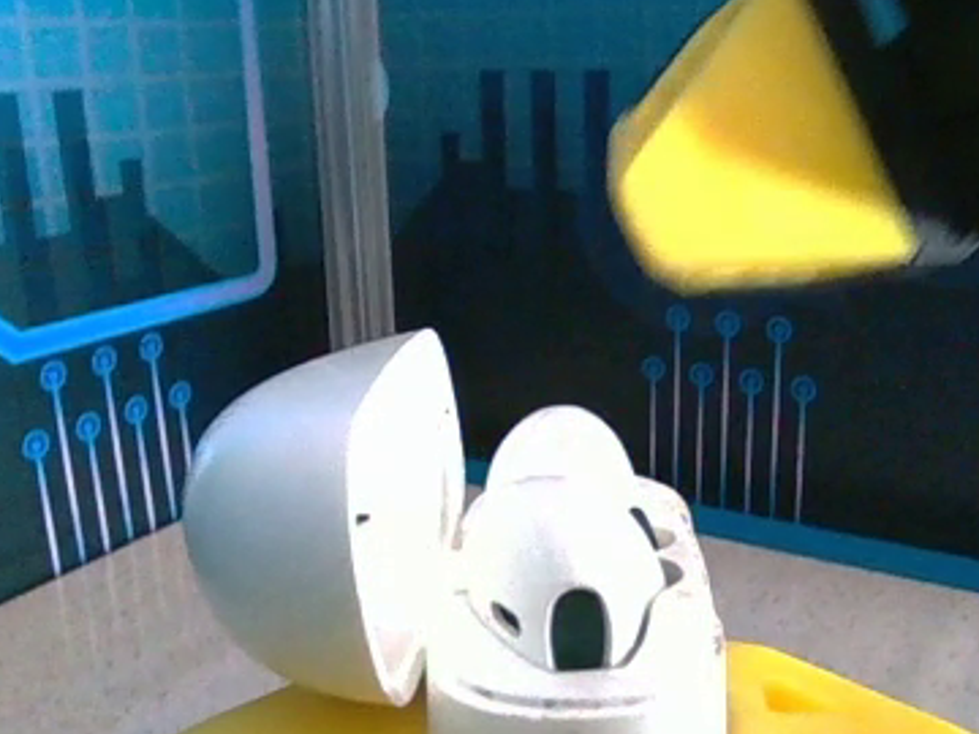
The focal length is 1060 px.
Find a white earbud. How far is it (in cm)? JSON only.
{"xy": [564, 577], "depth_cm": 6.6}
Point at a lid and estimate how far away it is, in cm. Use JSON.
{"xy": [324, 504], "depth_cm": 6.5}
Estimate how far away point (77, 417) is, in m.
0.664
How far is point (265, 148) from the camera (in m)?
0.781
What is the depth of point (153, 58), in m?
0.691
